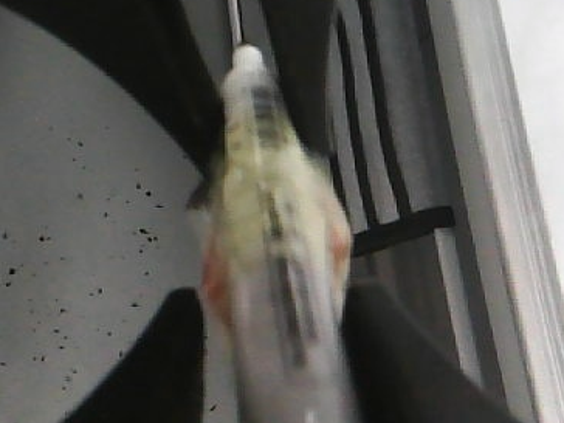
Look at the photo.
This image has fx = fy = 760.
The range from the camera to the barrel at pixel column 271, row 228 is 11.3 cm.
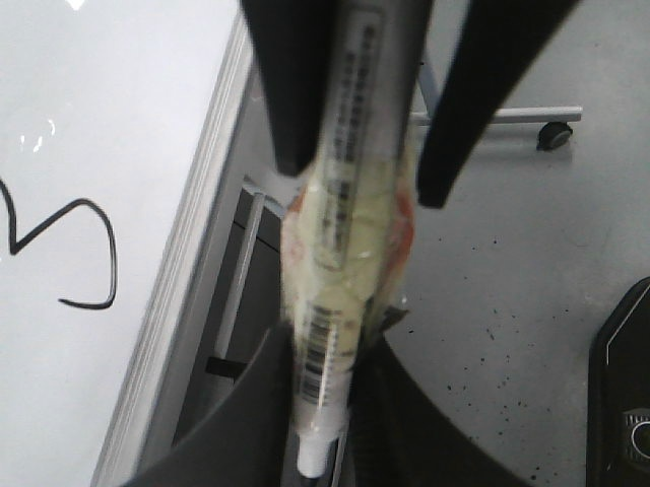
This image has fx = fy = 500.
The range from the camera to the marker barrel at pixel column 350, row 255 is 8.7 cm.
